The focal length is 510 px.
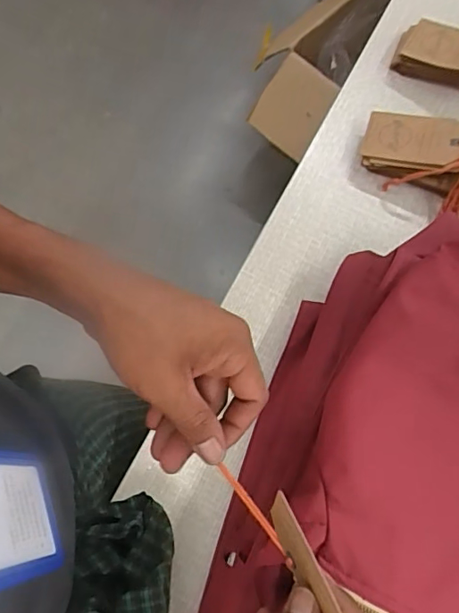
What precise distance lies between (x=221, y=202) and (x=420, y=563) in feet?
4.291

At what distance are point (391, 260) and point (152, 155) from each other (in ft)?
4.436

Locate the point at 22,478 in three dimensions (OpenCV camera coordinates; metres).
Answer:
(-0.119, 0.099, 0.275)

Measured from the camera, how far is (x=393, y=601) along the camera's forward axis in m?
0.312

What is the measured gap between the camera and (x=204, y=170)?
1544mm

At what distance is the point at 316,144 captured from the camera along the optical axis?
0.576m

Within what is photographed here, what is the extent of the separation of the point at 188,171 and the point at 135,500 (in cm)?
132.2

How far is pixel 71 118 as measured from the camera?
5.538 ft

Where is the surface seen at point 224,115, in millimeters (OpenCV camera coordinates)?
(-19, -538, 1514)

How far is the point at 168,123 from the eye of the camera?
1.588m

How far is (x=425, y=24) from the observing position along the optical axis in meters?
0.613

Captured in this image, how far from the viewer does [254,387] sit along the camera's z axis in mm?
298

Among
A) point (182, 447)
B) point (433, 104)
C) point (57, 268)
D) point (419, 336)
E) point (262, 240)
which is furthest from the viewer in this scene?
point (433, 104)

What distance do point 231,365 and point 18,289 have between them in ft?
0.421

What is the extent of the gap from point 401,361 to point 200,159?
4.197 ft

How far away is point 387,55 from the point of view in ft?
2.039

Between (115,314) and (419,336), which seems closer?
(115,314)

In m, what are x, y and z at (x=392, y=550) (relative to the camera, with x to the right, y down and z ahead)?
(0.107, 0.161, 0.325)

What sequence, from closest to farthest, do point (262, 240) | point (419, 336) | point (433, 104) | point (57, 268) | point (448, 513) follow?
1. point (57, 268)
2. point (448, 513)
3. point (419, 336)
4. point (262, 240)
5. point (433, 104)

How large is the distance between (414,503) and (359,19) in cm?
126.4

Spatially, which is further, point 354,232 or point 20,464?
point 354,232

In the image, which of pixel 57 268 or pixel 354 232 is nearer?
pixel 57 268

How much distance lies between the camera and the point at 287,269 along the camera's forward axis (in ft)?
1.719
